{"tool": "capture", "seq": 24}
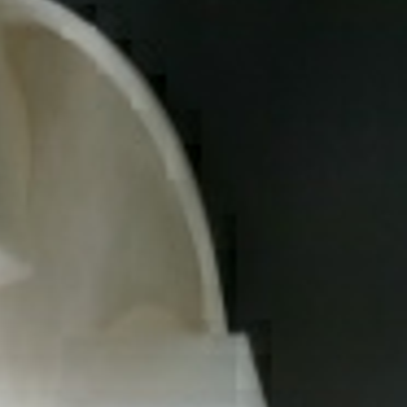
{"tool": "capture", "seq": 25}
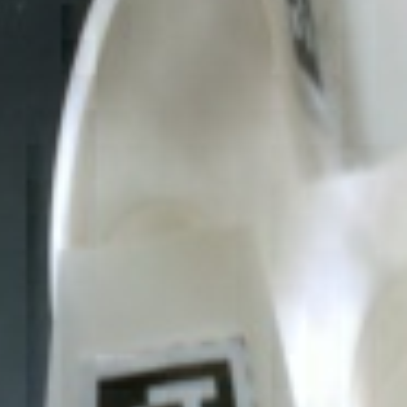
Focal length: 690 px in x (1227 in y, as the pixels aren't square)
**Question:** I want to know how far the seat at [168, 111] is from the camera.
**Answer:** about 148 mm

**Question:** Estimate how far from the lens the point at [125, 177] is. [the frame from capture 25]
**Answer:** about 147 mm

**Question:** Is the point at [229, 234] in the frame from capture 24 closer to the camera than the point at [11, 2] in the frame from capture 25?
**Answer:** no

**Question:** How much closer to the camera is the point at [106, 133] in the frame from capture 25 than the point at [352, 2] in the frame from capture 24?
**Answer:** 24 mm

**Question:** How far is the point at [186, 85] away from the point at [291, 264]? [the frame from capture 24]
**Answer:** about 35 mm

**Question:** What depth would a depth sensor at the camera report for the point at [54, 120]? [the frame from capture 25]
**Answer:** about 151 mm

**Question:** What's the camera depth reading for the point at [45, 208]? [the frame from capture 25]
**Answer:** about 153 mm

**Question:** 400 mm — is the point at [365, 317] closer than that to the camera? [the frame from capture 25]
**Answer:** yes

